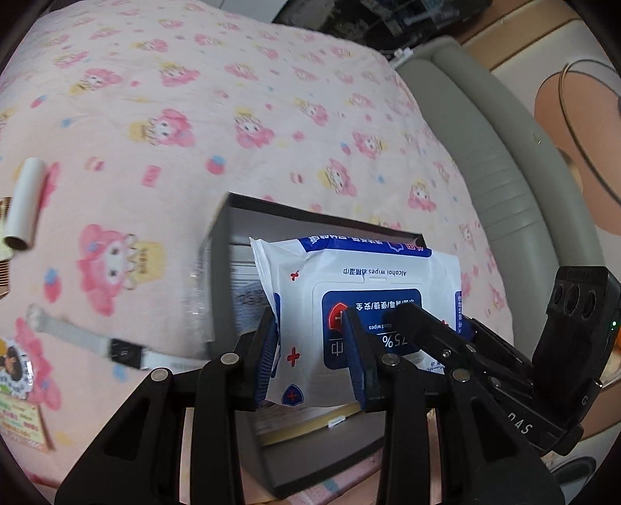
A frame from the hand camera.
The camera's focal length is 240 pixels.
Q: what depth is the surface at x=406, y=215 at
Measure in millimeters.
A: ~480 millimeters
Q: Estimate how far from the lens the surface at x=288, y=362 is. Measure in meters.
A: ~0.113 meters
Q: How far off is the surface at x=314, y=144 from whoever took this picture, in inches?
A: ~17.0 inches
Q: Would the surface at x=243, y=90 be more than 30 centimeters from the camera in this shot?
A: yes
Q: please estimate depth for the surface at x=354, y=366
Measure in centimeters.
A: ~8.2 centimeters
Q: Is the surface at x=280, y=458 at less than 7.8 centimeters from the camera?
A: no
